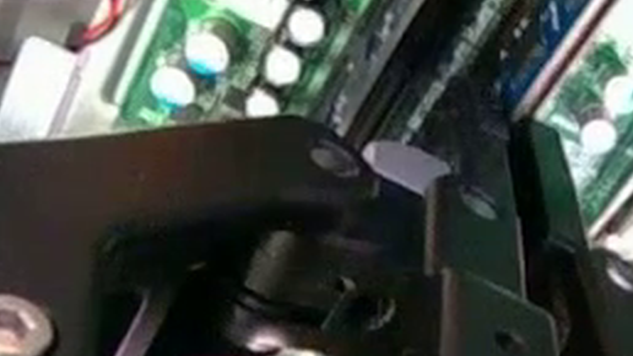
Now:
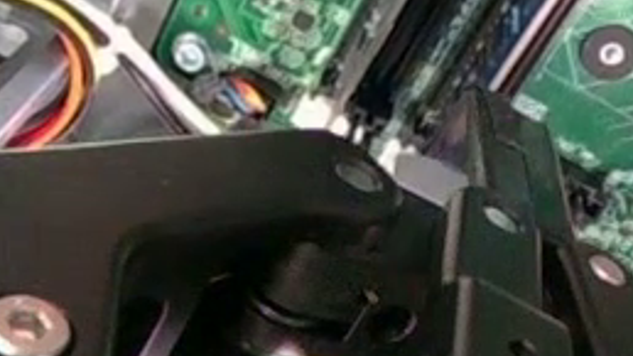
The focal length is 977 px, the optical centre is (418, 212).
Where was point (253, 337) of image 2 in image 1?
on the gripper
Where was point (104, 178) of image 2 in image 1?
on the gripper
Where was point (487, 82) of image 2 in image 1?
hidden
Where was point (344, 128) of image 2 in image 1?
hidden
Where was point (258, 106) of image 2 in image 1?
hidden
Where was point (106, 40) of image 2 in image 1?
hidden
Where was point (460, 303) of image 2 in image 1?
on the gripper
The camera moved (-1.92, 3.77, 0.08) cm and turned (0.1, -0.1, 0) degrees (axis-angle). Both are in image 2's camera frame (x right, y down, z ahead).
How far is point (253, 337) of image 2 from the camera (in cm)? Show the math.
Same point in image 1: it moves with the camera, so can't triangulate
Estimated depth ≈ 11.2 cm
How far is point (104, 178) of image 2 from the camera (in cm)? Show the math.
Same point in image 1: it moves with the camera, so can't triangulate
Estimated depth ≈ 9.5 cm
